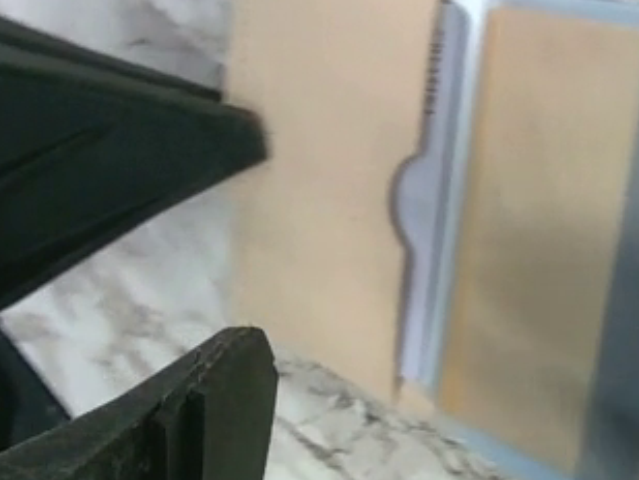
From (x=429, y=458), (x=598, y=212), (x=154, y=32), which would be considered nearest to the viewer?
(x=598, y=212)

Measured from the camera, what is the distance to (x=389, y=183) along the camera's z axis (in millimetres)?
196

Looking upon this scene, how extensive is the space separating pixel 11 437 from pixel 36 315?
0.063 m

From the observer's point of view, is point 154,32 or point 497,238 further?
point 154,32

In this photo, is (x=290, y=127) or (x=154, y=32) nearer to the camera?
(x=290, y=127)

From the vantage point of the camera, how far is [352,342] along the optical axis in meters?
0.217

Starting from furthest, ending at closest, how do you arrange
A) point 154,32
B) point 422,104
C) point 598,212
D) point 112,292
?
1. point 112,292
2. point 154,32
3. point 422,104
4. point 598,212

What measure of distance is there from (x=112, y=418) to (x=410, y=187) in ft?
0.325

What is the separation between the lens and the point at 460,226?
18.4cm

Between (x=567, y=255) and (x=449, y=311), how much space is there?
1.35 inches

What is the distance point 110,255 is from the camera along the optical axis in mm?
311

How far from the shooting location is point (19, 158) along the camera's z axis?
8.17 inches

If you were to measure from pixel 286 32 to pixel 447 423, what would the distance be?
0.317ft

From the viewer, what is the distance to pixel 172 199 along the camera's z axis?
220 mm

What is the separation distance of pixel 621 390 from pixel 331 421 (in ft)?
0.309

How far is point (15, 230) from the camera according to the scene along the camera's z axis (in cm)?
21.6

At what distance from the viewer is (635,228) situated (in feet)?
0.498

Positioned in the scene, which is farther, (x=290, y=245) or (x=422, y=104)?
(x=290, y=245)

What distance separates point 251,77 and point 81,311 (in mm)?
141

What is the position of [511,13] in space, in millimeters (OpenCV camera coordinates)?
(37, -43, 168)

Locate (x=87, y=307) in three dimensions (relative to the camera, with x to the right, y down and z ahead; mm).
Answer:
(-77, 23, 327)

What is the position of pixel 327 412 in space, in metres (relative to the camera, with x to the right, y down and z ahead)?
(0.003, 0.045, 0.236)

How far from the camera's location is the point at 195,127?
213mm
